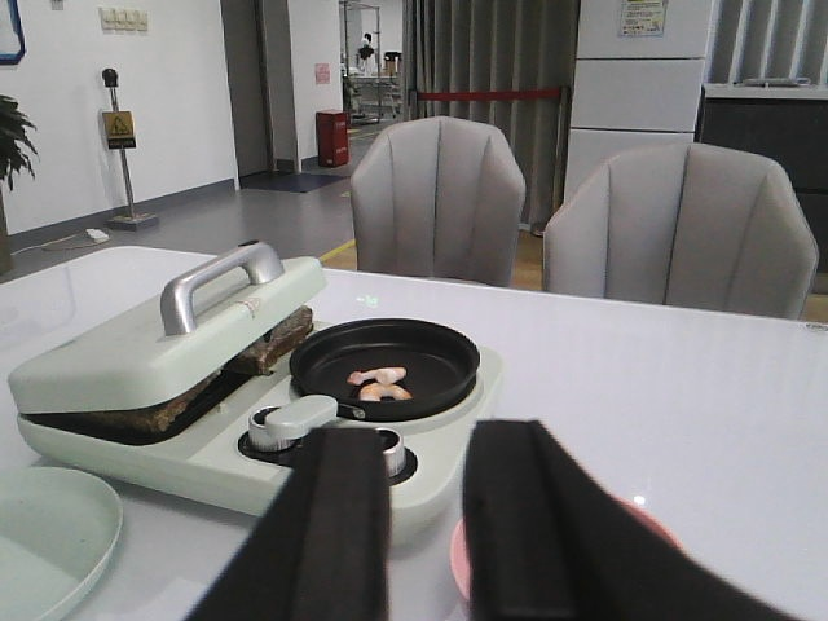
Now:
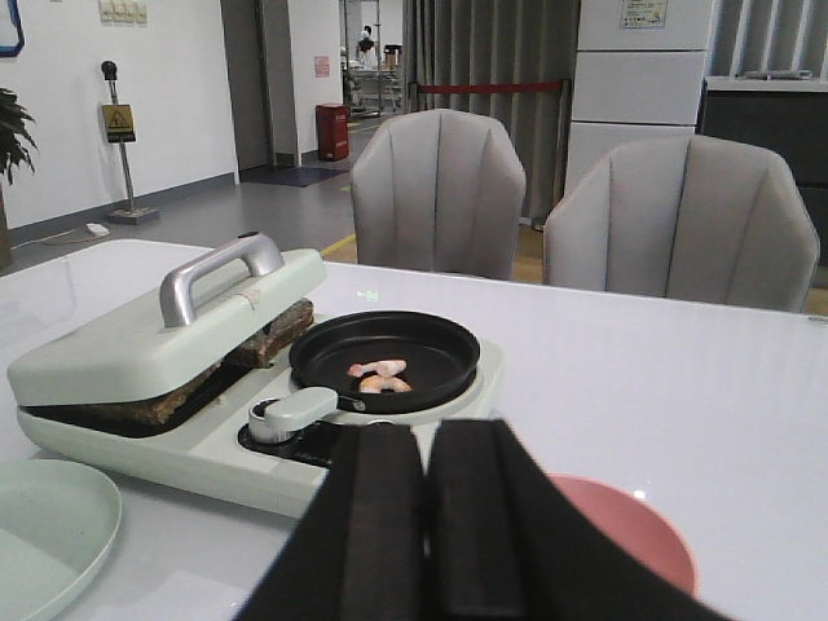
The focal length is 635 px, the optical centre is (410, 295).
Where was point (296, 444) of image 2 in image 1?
[296, 452]
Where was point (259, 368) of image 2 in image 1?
[259, 375]
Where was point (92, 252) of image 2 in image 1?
[92, 259]
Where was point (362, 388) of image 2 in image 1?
[362, 396]
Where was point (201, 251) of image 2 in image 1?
[201, 259]
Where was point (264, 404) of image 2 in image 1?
[264, 412]
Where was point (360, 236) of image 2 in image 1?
[360, 242]
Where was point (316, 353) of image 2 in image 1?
[316, 361]
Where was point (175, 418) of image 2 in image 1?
[175, 426]
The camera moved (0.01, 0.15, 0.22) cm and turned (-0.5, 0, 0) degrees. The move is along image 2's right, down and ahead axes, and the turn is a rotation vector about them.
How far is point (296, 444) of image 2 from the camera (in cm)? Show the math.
Same point in image 1: (296, 452)
Lens distortion: small
Corrected for the turn = (296, 452) rotated by (0.5, 0, 0) degrees = (296, 446)
Disparity in y = 446 − 444 = 2 px, too small to triangulate
Estimated depth ≈ 44.9 cm
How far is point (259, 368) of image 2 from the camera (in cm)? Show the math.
Same point in image 1: (259, 375)
Lens distortion: small
Corrected for the turn = (259, 375) rotated by (0.5, 0, 0) degrees = (259, 369)
Disparity in y = 369 − 368 = 1 px, too small to triangulate
Estimated depth ≈ 55.7 cm
